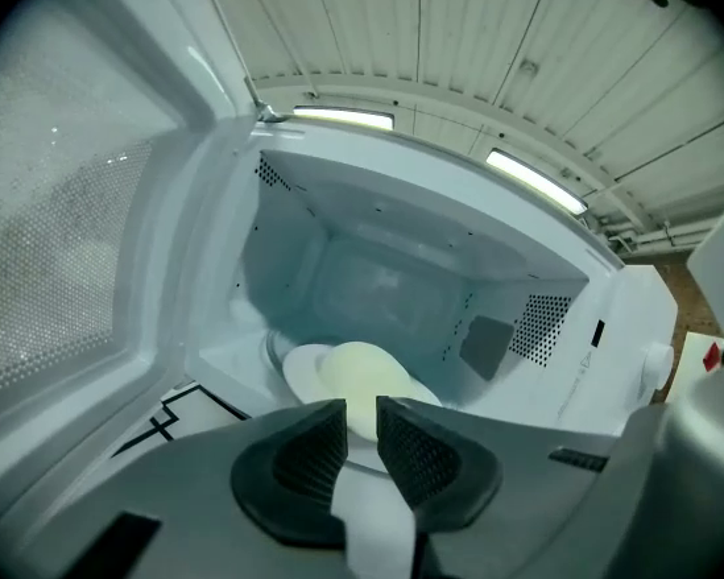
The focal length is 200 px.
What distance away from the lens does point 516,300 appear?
20.1cm

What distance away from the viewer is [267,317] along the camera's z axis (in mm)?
248

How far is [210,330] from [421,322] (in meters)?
0.334

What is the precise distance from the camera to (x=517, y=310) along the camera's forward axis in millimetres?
191

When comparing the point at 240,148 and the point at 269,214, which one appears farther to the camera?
the point at 269,214

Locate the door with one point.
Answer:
(54, 230)

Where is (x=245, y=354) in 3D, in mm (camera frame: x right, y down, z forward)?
(-111, 61, 168)

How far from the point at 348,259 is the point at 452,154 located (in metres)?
0.280

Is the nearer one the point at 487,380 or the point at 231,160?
the point at 231,160

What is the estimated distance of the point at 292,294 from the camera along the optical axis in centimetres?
33.4

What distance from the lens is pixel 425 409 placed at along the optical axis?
0.251 ft

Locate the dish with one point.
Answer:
(310, 371)

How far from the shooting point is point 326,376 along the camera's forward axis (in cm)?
14.0

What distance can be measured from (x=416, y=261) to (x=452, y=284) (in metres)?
0.082

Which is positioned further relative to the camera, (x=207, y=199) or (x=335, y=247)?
(x=335, y=247)

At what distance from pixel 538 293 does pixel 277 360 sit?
268 mm

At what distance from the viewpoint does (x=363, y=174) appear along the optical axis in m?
0.131

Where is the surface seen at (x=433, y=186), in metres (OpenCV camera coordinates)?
(0.045, -0.066, 0.118)

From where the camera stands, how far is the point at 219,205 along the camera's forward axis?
122 millimetres
